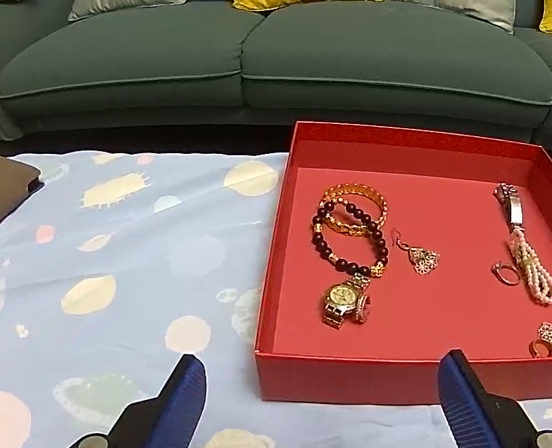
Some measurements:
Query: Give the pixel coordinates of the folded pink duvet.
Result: No folded pink duvet visible.
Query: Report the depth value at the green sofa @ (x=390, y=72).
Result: Around 803 millimeters.
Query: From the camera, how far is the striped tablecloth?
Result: Not found.
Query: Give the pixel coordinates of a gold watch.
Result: (x=342, y=302)
